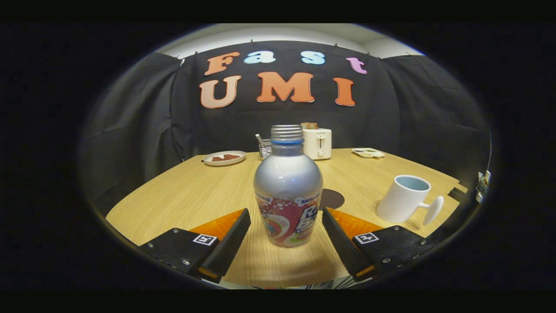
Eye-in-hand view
<question>Would a finger opening of 2.8 in be wide enough for the bottle? (Y/N)</question>
<answer>Y</answer>
<question>The round dark brown coaster at (332, 199): which way does the plate at (215, 163) have to move to get there, right or left?</question>
<answer>right</answer>
<question>Which way, closer to the camera or farther from it, must the plate at (215, 163) be carried to arrive at the bottle?</question>
<answer>closer</answer>
<question>To be at the round dark brown coaster at (332, 199), must the plate at (215, 163) go farther from the camera or closer to it?</question>
<answer>closer</answer>
